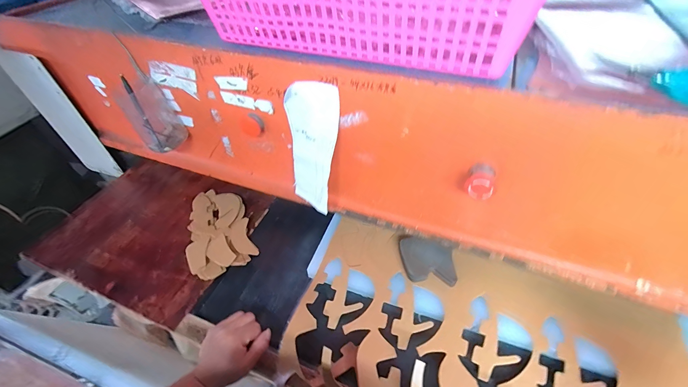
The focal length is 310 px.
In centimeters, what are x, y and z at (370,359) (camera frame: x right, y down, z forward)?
(3.7, 22.8, 43.0)

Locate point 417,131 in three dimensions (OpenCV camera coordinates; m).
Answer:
(0.099, -0.083, 0.418)

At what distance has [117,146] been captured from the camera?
2.444ft

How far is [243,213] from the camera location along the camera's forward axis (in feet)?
2.220

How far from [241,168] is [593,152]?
559 millimetres

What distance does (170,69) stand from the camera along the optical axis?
52.1cm

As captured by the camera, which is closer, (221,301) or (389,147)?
(389,147)

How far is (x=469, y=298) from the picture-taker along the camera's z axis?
1.631ft

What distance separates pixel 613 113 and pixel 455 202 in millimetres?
213

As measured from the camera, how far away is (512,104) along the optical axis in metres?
0.347

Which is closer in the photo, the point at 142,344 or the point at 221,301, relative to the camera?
the point at 221,301

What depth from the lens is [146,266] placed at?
0.599 meters

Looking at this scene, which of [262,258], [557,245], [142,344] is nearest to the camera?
[557,245]

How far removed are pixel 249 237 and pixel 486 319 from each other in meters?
0.455

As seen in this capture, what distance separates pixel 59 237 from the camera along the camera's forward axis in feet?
2.291

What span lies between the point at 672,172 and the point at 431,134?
0.251m

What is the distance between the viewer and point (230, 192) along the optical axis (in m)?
0.720

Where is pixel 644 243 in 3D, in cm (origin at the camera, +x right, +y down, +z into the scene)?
(38.3, 6.4, 39.7)

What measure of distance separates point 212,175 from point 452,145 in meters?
0.497

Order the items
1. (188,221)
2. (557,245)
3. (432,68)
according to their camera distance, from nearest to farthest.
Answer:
(432,68) → (557,245) → (188,221)

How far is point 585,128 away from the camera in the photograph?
332 mm

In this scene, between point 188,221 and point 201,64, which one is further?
point 188,221

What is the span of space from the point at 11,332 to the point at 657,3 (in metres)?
1.543
